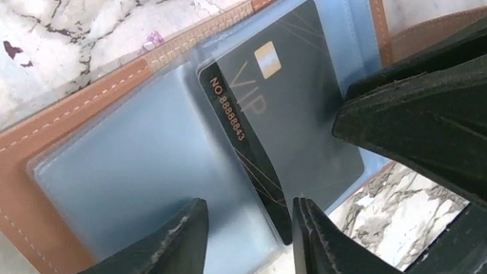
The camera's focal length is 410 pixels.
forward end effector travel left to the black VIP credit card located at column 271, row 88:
1.5 inches
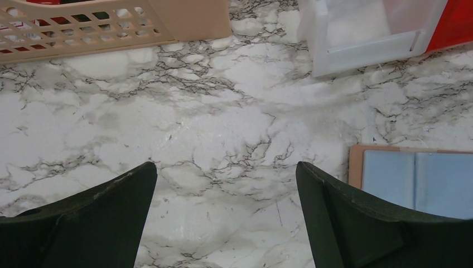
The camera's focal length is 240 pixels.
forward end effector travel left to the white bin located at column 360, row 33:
7.7 inches
